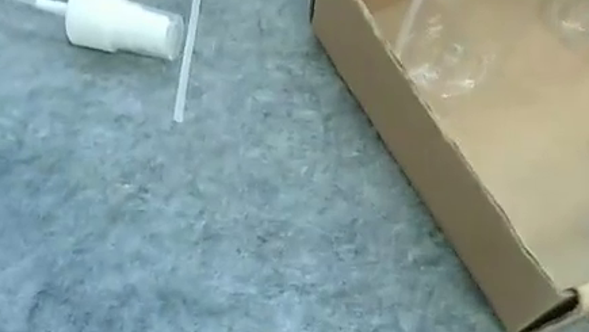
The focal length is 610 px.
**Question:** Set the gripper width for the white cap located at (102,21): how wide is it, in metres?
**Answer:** 0.02

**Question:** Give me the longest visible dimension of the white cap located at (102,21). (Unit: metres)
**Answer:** 0.04

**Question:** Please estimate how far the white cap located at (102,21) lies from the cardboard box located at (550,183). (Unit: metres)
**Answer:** 0.18

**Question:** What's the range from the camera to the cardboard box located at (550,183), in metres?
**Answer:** 0.22

